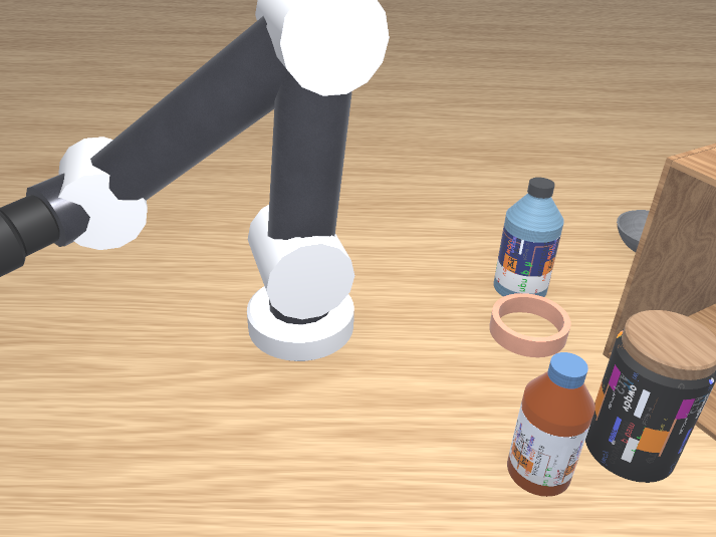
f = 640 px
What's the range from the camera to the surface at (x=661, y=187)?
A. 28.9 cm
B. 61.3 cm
B

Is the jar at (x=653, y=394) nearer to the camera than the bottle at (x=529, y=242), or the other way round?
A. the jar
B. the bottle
A

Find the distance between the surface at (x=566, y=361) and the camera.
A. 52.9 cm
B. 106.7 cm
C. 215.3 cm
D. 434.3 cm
A

